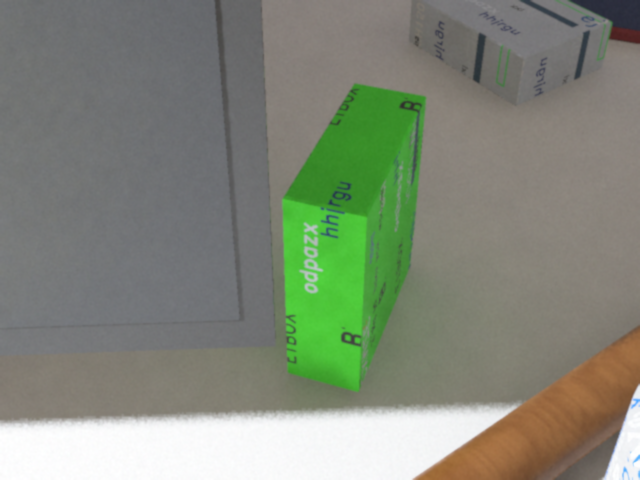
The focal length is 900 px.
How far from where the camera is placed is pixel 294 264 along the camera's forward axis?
29.9 cm

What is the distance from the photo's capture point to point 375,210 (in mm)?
286

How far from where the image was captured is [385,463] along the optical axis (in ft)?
1.00

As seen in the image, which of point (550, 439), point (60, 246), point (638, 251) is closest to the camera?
point (60, 246)

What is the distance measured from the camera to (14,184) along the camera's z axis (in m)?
0.20

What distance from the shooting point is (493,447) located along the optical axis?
0.28 meters

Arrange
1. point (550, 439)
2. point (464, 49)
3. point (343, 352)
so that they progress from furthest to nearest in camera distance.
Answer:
point (464, 49) → point (343, 352) → point (550, 439)

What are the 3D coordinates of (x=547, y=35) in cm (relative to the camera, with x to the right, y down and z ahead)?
(12.0, -10.8, 47.6)

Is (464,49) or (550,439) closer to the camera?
(550,439)

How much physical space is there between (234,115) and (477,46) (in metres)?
0.32

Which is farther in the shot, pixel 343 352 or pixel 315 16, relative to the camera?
pixel 315 16

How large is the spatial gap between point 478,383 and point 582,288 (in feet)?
0.23

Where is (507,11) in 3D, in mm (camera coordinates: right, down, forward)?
(103, -126, 497)

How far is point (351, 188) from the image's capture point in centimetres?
28.5

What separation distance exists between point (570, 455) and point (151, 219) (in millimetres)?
160

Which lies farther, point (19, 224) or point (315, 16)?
point (315, 16)

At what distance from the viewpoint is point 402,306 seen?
36.4 centimetres

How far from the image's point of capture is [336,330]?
1.024ft

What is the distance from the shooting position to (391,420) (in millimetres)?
320

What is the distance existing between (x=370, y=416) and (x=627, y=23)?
327 mm

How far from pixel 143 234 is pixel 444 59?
1.089ft

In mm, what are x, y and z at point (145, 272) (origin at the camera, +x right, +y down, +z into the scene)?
(-43, 8, 222)

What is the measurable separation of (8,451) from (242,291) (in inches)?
5.24
